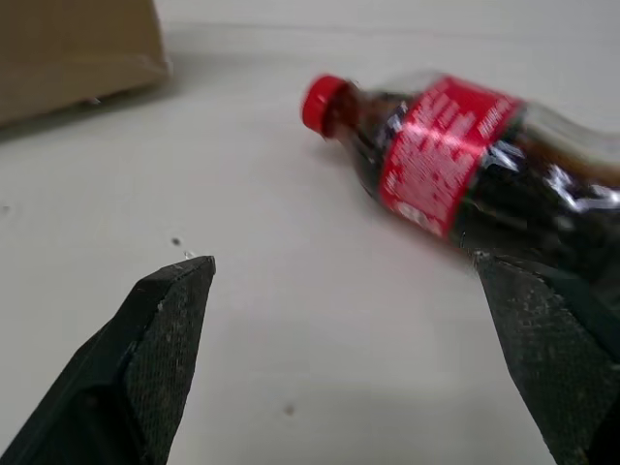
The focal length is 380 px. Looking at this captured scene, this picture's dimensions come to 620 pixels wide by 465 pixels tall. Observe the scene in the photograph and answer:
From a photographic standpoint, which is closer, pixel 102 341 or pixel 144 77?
pixel 102 341

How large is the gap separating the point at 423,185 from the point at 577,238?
5.6 cm

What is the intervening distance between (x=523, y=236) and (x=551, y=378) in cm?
7.8

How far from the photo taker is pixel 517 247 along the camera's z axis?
0.14 meters

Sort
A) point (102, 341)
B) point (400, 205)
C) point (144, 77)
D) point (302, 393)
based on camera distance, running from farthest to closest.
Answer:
point (144, 77) → point (400, 205) → point (302, 393) → point (102, 341)

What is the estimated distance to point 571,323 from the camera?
0.07 m

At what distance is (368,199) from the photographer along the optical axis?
191 mm

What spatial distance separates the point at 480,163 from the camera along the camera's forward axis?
0.14 m

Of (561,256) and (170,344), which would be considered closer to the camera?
(170,344)

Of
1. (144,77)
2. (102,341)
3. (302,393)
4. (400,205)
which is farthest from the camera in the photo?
(144,77)

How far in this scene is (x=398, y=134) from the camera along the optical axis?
0.515 feet

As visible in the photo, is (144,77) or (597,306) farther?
(144,77)

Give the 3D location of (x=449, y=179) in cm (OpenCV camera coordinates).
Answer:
(5.5, -2.0, 14.7)

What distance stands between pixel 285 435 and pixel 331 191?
0.12m

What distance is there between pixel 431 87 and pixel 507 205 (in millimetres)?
61

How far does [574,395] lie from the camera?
0.215 ft

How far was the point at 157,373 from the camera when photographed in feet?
0.22

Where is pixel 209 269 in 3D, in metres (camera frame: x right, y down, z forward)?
(-0.025, 0.010, 0.101)

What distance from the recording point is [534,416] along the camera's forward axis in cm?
7.7

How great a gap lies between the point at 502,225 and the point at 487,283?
0.05m

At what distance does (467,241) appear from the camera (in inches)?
5.95

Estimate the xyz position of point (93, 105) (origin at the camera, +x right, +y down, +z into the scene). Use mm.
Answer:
(-143, -85, 254)
